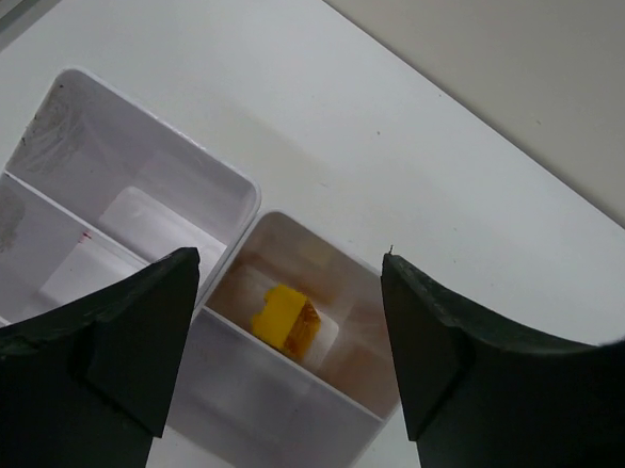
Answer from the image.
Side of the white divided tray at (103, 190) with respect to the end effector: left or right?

left

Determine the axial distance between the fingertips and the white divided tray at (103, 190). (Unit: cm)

around 9.4 cm

